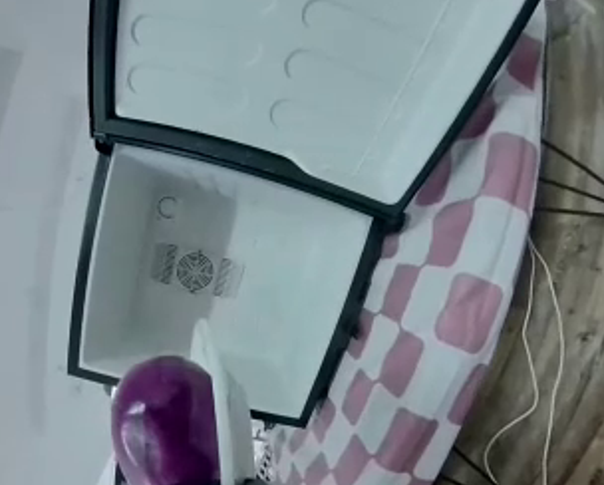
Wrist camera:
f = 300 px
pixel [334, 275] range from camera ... 56 centimetres
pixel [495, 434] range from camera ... 84 centimetres
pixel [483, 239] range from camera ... 35 centimetres
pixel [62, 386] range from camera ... 243 centimetres
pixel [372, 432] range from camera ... 37 centimetres
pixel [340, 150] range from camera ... 41 centimetres
